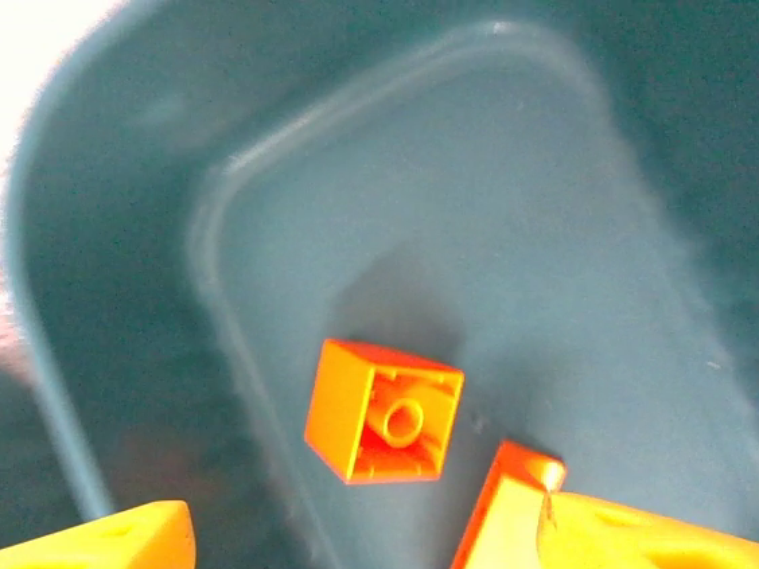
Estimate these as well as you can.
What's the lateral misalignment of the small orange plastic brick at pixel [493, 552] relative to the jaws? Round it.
For the small orange plastic brick at pixel [493, 552]: 3 centimetres right.

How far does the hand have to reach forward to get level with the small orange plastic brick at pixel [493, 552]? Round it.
Still 2 centimetres.

